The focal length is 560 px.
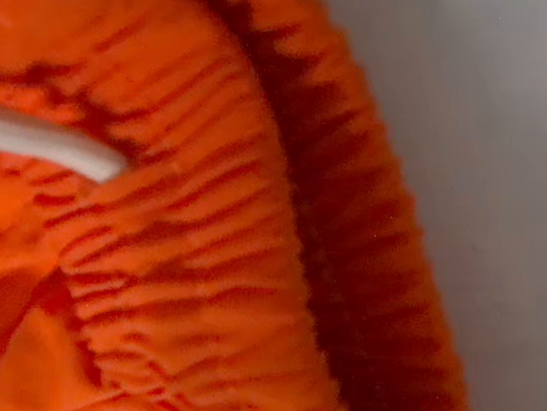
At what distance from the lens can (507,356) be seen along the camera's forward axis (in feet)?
0.253

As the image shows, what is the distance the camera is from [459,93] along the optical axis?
0.066 meters

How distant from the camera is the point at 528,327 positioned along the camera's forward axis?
7.4 centimetres

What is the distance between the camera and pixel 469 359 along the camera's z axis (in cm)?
8.1

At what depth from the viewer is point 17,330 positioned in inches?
3.20

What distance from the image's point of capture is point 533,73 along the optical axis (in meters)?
0.060

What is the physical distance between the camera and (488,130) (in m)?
0.065

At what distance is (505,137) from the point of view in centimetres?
6.5

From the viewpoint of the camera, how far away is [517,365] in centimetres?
7.7
